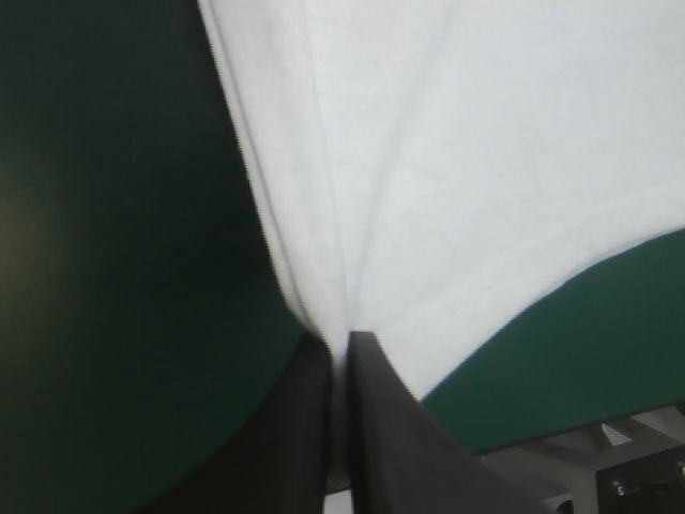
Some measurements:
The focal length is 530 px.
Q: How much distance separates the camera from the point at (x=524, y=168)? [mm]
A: 231 mm
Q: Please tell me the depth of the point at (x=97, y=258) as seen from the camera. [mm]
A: 209 mm
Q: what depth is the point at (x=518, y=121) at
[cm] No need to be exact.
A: 23 cm
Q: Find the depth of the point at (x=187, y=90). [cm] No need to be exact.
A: 21 cm
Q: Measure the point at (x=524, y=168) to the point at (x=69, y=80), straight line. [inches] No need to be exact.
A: 7 in
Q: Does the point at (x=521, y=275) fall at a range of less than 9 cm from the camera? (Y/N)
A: N
